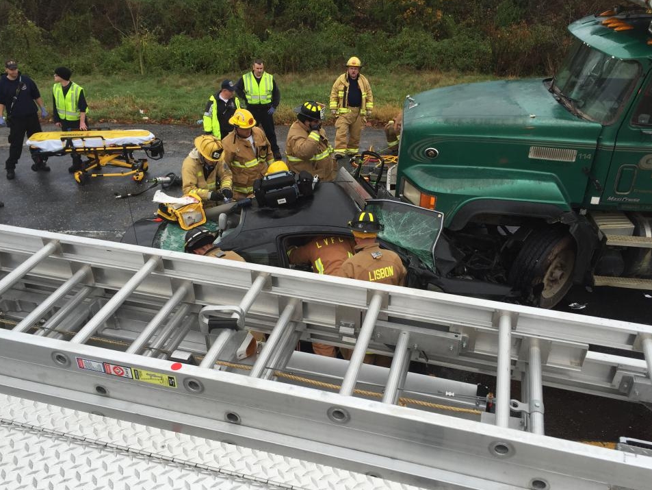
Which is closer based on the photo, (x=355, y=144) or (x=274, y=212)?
(x=274, y=212)

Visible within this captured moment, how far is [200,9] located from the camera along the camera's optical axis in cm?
2196

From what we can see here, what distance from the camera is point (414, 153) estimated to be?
17.2 ft

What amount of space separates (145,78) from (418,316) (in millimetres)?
16128

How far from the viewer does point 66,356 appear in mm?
2622

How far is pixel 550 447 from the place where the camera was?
2.07 meters

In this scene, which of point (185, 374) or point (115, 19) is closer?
point (185, 374)

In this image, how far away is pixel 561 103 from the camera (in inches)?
206

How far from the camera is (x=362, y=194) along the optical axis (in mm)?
5137

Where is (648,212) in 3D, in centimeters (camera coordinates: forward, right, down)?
(512, 291, -29)

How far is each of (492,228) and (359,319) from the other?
2.93m

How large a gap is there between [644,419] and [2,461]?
4.15 meters

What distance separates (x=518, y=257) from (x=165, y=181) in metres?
3.64

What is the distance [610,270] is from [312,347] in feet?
9.78

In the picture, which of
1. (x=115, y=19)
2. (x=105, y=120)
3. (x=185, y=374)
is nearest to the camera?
(x=185, y=374)

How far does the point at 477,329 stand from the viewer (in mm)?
2901

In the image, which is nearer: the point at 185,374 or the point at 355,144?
the point at 185,374

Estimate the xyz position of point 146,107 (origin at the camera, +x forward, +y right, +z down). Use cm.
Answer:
(1293, -403, -309)

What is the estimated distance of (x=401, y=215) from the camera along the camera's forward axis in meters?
4.59

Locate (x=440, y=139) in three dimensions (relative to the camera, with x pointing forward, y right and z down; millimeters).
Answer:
(5102, 1028, -942)

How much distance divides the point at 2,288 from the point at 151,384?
1.14 m

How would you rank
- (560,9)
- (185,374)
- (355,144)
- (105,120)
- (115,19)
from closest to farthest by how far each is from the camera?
(185,374) < (355,144) < (105,120) < (560,9) < (115,19)

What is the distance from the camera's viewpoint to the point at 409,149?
207 inches
